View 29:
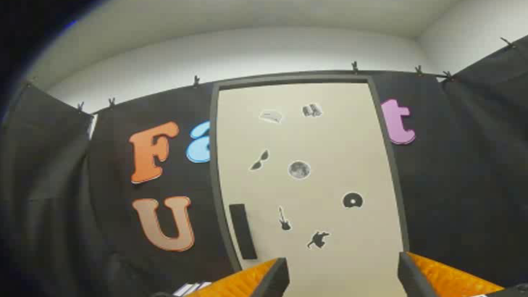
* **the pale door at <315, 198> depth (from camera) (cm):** 44.7
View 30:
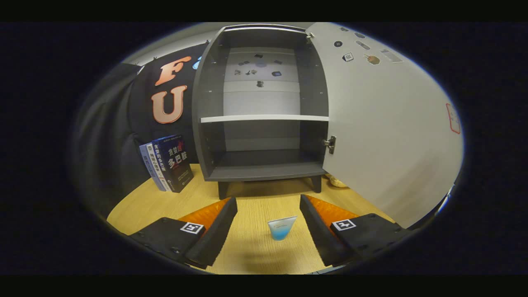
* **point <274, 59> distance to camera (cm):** 53.3
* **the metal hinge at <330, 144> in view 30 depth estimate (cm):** 37.9
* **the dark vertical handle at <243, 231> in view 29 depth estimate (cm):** 41.7
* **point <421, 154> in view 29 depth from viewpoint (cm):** 93.1
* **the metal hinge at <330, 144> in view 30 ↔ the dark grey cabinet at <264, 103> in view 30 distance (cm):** 39.3
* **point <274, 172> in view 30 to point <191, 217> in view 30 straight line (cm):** 35.2
